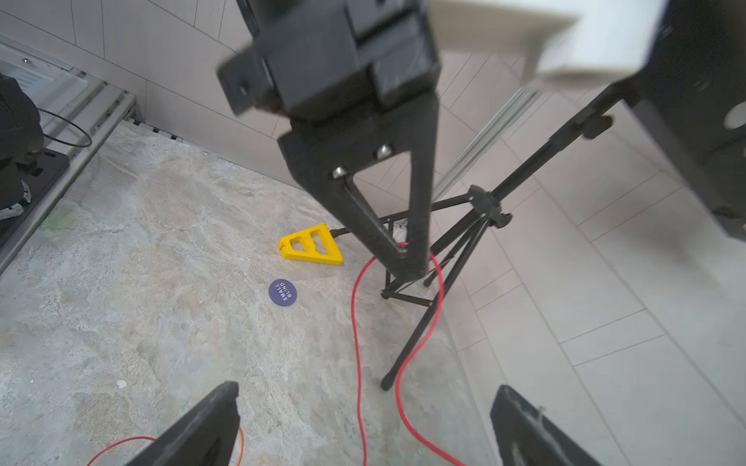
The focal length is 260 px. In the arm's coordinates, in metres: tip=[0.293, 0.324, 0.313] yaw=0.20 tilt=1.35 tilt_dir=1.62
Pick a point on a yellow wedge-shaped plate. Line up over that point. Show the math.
Yellow wedge-shaped plate: pixel (309, 254)
Spot straight below the gripper: below the picture
Error right in the picture ≈ 0.053 m
Error up in the picture ≈ 0.346 m
Picture right, in the arm's axes = (cos(yaw), sin(yaw)) = (cos(0.20), sin(0.20)) = (0.980, 0.199)
Picture up, in the arm's axes = (-sin(yaw), cos(yaw)) = (-0.199, 0.980)
Move = error right × picture right + error up × picture up = 0.053 × (0.980, 0.199) + 0.346 × (-0.199, 0.980) = (-0.017, 0.350) m
New position = tip + move = (0.293, 0.324) + (-0.017, 0.350) = (0.276, 0.674) m
Length of the move = √((-0.017)² + 0.350²) = 0.350 m
Lined up already (within 0.02 m)? 0.350 ≥ 0.02, so no
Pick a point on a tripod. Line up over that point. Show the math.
Tripod: pixel (589, 123)
Spot straight below the gripper: below the picture
Error right in the picture ≈ 0.212 m
Error up in the picture ≈ 0.272 m
Picture right, in the arm's axes = (cos(yaw), sin(yaw)) = (cos(0.20), sin(0.20)) = (0.980, 0.199)
Picture up, in the arm's axes = (-sin(yaw), cos(yaw)) = (-0.199, 0.980)
Move = error right × picture right + error up × picture up = 0.212 × (0.980, 0.199) + 0.272 × (-0.199, 0.980) = (0.154, 0.309) m
New position = tip + move = (0.293, 0.324) + (0.154, 0.309) = (0.447, 0.633) m
Length of the move = √(0.154² + 0.309²) = 0.345 m
Lined up already (within 0.02 m)? 0.345 ≥ 0.02, so no
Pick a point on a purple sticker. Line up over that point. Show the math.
Purple sticker: pixel (283, 295)
Spot straight below the gripper: below the picture
Error right in the picture ≈ 0.029 m
Error up in the picture ≈ 0.251 m
Picture right, in the arm's axes = (cos(yaw), sin(yaw)) = (cos(0.20), sin(0.20)) = (0.980, 0.199)
Picture up, in the arm's axes = (-sin(yaw), cos(yaw)) = (-0.199, 0.980)
Move = error right × picture right + error up × picture up = 0.029 × (0.980, 0.199) + 0.251 × (-0.199, 0.980) = (-0.022, 0.252) m
New position = tip + move = (0.293, 0.324) + (-0.022, 0.252) = (0.271, 0.576) m
Length of the move = √((-0.022)² + 0.252²) = 0.253 m
Lined up already (within 0.02 m)? 0.253 ≥ 0.02, so no
